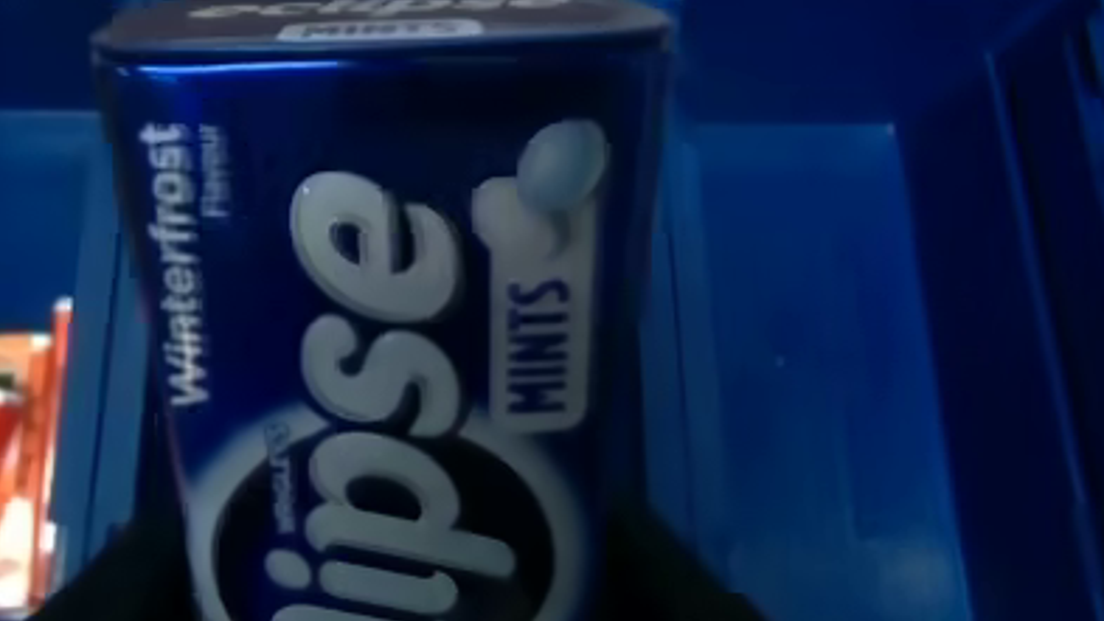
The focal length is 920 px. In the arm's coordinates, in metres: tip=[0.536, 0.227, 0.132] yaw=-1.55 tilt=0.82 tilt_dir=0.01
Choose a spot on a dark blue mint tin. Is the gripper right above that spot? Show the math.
Dark blue mint tin: pixel (383, 341)
Where the gripper would land: (425, 490)
Offset right in the image ~ -0.004 m
Offset up in the image ~ 0.009 m
Image right, in the arm's axes = (cos(yaw), sin(yaw)) = (cos(-1.55), sin(-1.55)) = (0.021, -1.000)
Image up, in the arm's axes = (-sin(yaw), cos(yaw)) = (1.000, 0.021)
Move = offset right * image right + offset up * image up = -0.004 * (0.021, -1.000) + 0.009 * (1.000, 0.021) = (0.009, 0.004) m
Target = tip + move = (0.536, 0.227) + (0.009, 0.004) = (0.545, 0.231) m
Distance to move = sqrt(0.009**2 + 0.004**2) = 0.010 m
Lined up (within 0.02 m)? 0.010 < 0.02, so yes
